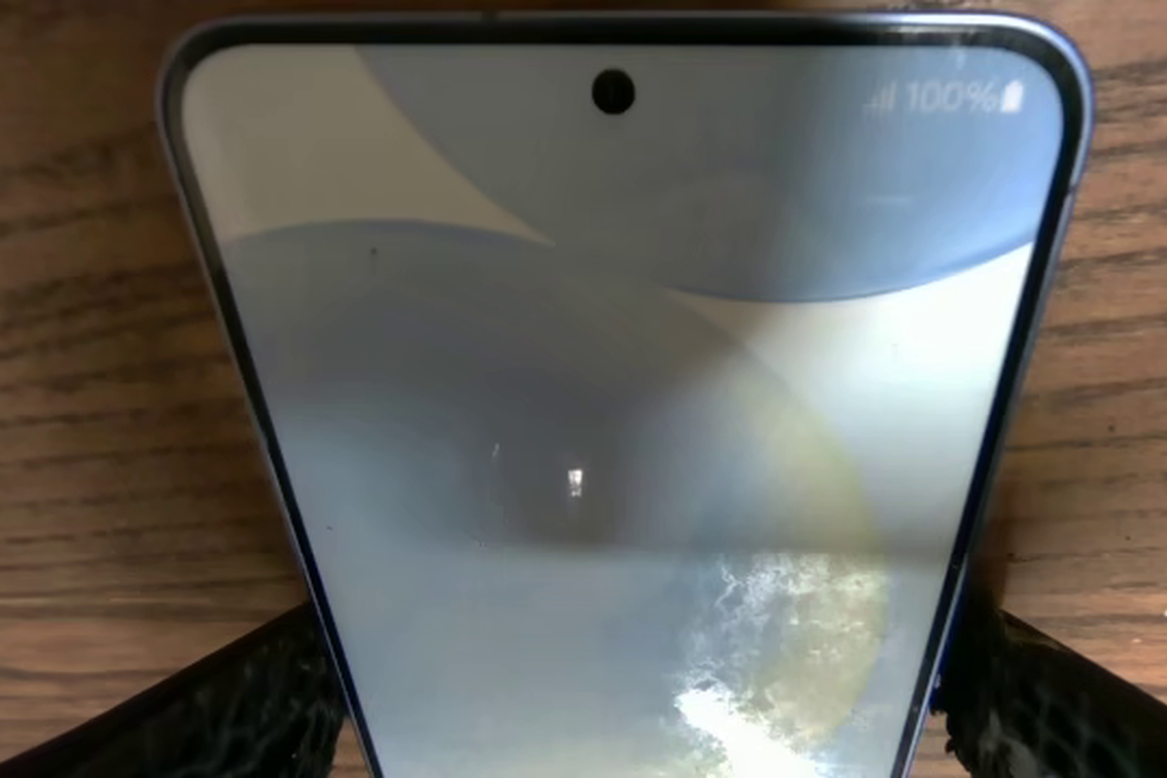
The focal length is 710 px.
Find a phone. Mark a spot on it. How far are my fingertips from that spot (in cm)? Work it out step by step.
Where the fingertips would meet: pixel (653, 638), depth ≈ 9.5 cm
Phone: pixel (627, 256), depth ≈ 6.4 cm
Forward = object depth − fingertip depth = 6.4 − 9.5 = -3.1 cm
Right of the fingertips ≈ -0.2 cm
Down from the fingertips ≈ -4.6 cm
Total distance = √(forward² + right² + down²) = √((-3.1)² + (-0.2)² + (-4.6)²) = 5.6 cm
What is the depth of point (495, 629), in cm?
8.5
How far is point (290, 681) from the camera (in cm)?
8.1
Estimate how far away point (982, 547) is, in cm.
8.8
